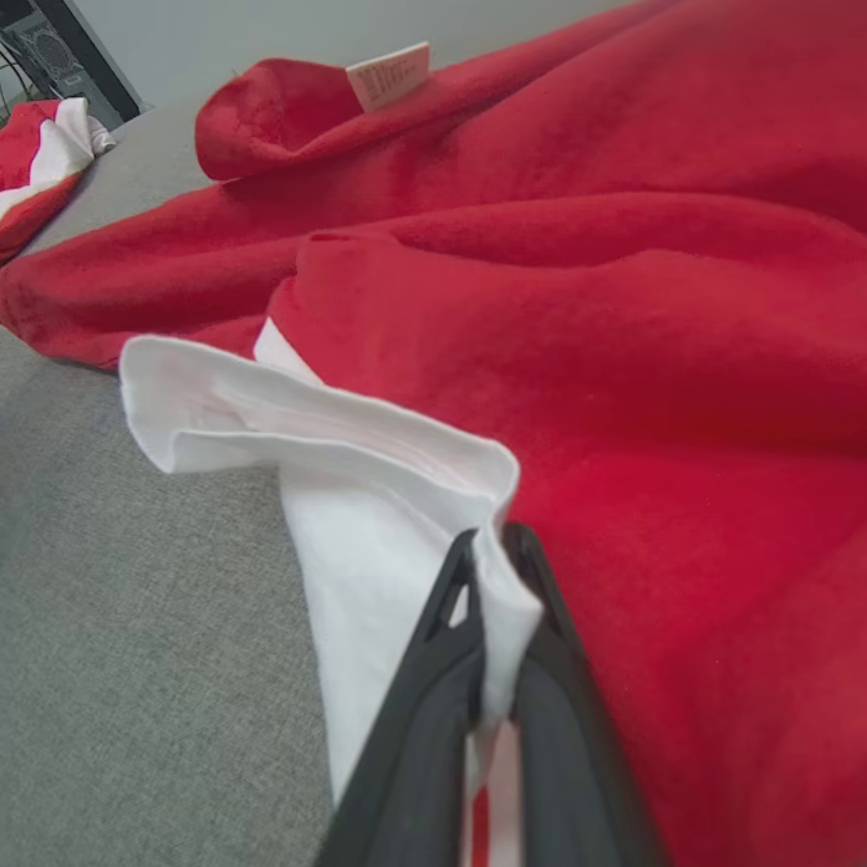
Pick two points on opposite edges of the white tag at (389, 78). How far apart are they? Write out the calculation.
Actual span: about 2.3 cm
Endpoints: (355, 90), (428, 66)
Span in pixels = sqrt((428 - 355)^2 + (90 - 66)^2) = 77 px
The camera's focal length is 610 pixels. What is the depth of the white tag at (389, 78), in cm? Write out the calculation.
Distance = focal length * actual span / span in pixels = 610 * 2.3 / 77 = 18.2 cm
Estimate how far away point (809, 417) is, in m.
0.112
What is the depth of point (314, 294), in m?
0.151
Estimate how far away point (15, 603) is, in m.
0.191
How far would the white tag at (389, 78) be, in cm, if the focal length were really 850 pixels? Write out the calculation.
Distance = focal length * actual span / span in pixels = 850 * 2.3 / 77 = 25.4 cm
